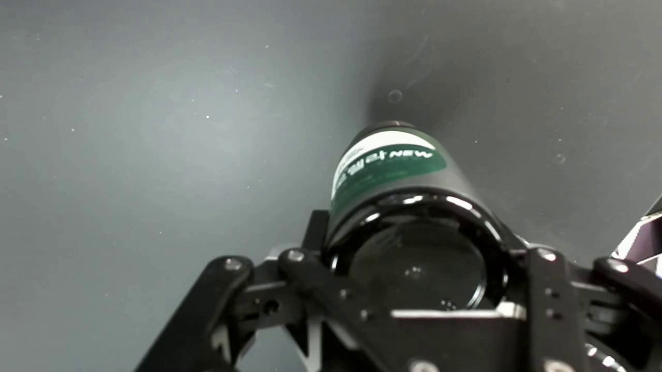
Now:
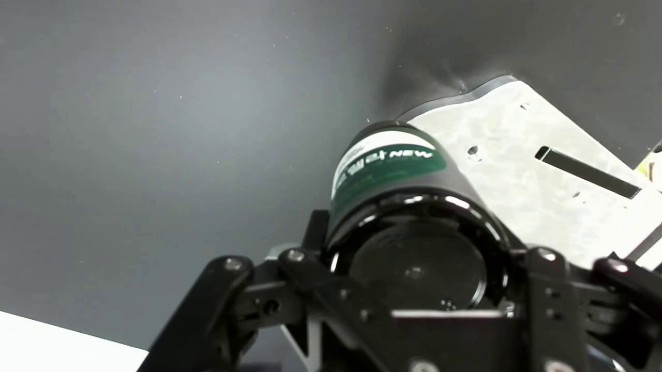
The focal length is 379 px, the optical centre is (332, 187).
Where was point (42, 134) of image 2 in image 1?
[23, 267]
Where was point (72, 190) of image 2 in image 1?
[52, 315]
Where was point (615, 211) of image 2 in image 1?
hidden
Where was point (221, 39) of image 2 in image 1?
[198, 182]
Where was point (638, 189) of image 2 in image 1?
hidden
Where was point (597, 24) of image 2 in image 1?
[540, 163]
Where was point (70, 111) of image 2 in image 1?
[52, 246]
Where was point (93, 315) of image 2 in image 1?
out of view
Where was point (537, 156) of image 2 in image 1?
hidden
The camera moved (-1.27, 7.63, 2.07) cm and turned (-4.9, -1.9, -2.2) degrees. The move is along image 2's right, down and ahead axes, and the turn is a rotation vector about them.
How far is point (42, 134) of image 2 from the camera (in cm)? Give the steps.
Same point in image 1: (23, 267)
Lens distortion: small
Without the rotation = (23, 267) rotated by (4.9, 1.9, 2.2) degrees = (45, 221)
Disparity in y = 221 - 134 = 87 px
Pixels from centre = 221 - 187 = 34 px
Depth = (focal length × move down - pixels from centre × move ahead) / disparity = (379 × 7.63 - 34 × 2.07) / 87 = (2891.77 - 70.38) / 87 = 2821.39 / 87 = 32.4 cm
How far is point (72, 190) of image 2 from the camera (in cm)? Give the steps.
Same point in image 1: (52, 315)
Lens distortion: small
Without the rotation = (52, 315) rotated by (4.9, 1.9, 2.2) degrees = (73, 267)
Disparity in y = 267 - 190 = 77 px
Pixels from centre = 267 - 187 = 80 px
Depth = (focal length × move down - pixels from centre × move ahead) / disparity = (379 × 7.63 - 80 × 2.07) / 77 = (2891.77 - 165.6) / 77 = 2726.17 / 77 = 35.4 cm
